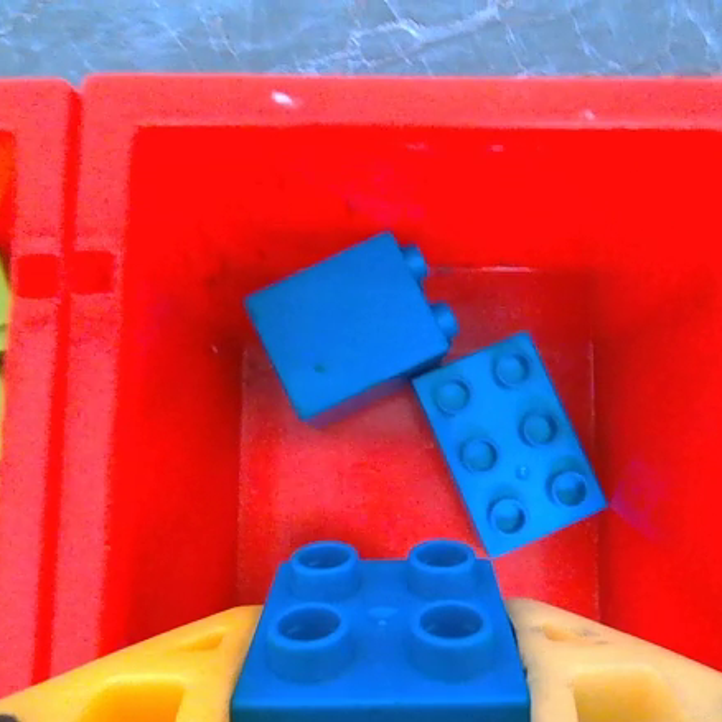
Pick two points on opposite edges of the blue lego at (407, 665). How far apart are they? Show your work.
Actual span ~ 3.1 cm
Endpoints: (243, 665), (523, 665)
Apparent span = 523 - 243 = 280 px
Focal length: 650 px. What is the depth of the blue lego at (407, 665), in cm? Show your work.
Depth = focal length * actual span / apparent span = 650 * 3.1 / 280 = 7.2 cm
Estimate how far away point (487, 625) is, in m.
0.071
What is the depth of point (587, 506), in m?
0.155
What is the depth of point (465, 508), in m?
0.160
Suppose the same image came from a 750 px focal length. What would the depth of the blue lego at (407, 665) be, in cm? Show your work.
Depth = focal length * actual span / apparent span = 750 * 3.1 / 280 = 8.3 cm
